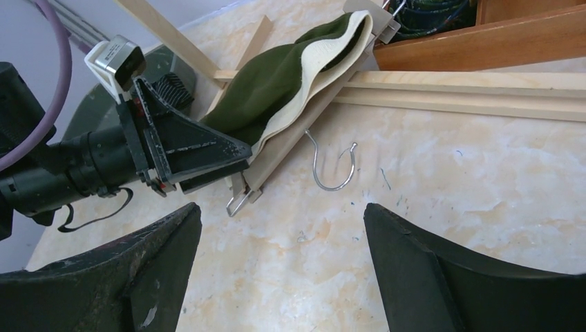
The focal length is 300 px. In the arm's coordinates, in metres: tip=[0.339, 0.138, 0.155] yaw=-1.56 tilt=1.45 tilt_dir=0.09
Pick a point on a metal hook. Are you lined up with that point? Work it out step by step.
Metal hook: pixel (352, 159)
Spot straight below the gripper: (375, 268)
Error right in the image: about -0.006 m
Error up in the image: about 0.109 m
Image right, in the arm's axes = (cos(yaw), sin(yaw)) = (cos(-1.56), sin(-1.56)) = (0.011, -1.000)
Image up, in the arm's axes = (-sin(yaw), cos(yaw)) = (1.000, 0.011)
Move = error right * image right + error up * image up = -0.006 * (0.011, -1.000) + 0.109 * (1.000, 0.011) = (0.109, 0.007) m
Target = tip + move = (0.339, 0.138) + (0.109, 0.007) = (0.448, 0.145) m
Distance to move = sqrt(0.109^2 + 0.007^2) = 0.109 m
Lined up (within 0.02 m)? 0.109 >= 0.02, so no
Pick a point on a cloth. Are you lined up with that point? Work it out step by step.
Cloth: pixel (289, 72)
Spot straight below the gripper: (375, 268)
Error right in the image: about -0.034 m
Error up in the image: about 0.179 m
Image right, in the arm's axes = (cos(yaw), sin(yaw)) = (cos(-1.56), sin(-1.56)) = (0.011, -1.000)
Image up, in the arm's axes = (-sin(yaw), cos(yaw)) = (1.000, 0.011)
Move = error right * image right + error up * image up = -0.034 * (0.011, -1.000) + 0.179 * (1.000, 0.011) = (0.179, 0.036) m
Target = tip + move = (0.339, 0.138) + (0.179, 0.036) = (0.518, 0.174) m
Distance to move = sqrt(0.179^2 + 0.036^2) = 0.183 m
Lined up (within 0.02 m)? 0.183 >= 0.02, so no
